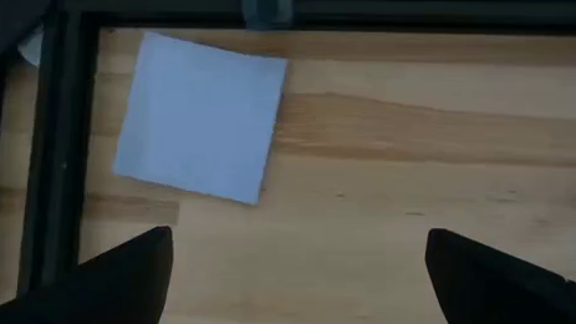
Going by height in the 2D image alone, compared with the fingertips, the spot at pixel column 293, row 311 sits lower.
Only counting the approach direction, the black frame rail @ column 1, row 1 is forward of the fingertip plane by 0.121 m.
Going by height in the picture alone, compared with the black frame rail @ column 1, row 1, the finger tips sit lower.
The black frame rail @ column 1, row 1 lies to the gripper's left.
